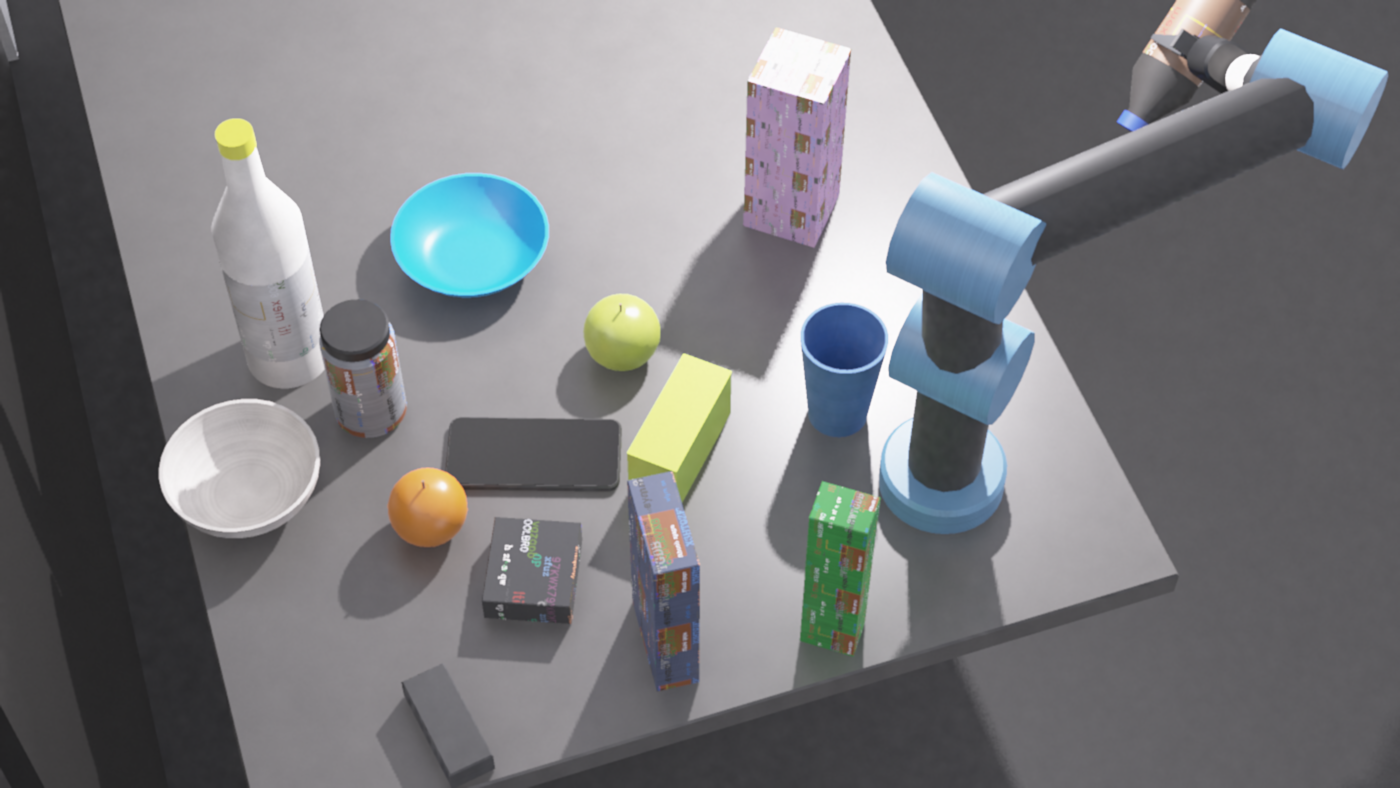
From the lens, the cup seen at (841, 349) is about 2.00 m away.
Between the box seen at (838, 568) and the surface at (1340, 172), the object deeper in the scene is the surface at (1340, 172).
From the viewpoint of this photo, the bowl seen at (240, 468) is 1.98 m away.
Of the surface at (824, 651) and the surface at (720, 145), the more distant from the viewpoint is the surface at (720, 145).
